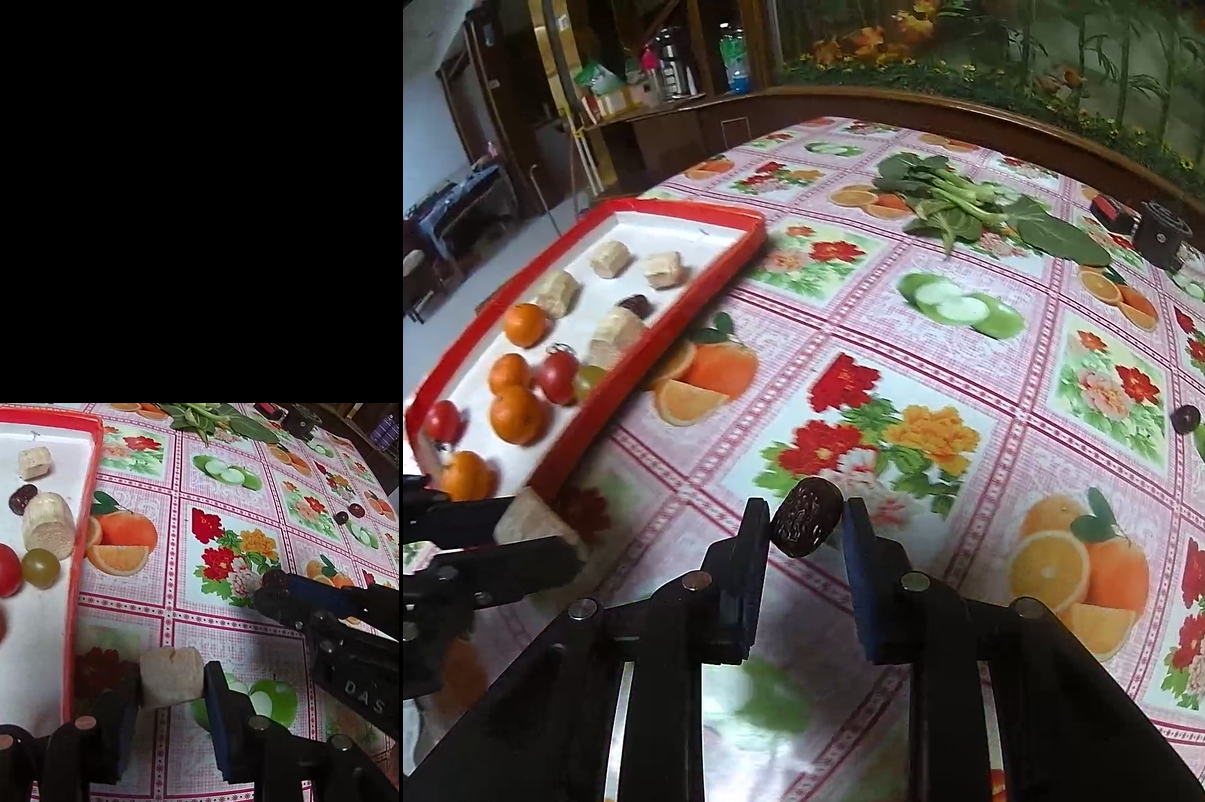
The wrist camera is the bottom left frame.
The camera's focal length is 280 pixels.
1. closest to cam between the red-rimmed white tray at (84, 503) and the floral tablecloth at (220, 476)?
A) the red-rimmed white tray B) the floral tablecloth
A)
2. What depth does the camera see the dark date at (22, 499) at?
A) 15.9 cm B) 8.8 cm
A)
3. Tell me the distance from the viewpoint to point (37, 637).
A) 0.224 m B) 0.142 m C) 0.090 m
B)
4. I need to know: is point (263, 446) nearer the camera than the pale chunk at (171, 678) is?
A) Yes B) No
B)
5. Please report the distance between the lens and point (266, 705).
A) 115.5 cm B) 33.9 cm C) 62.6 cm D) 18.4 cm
D)
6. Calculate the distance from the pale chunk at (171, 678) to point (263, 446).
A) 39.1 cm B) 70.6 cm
A)
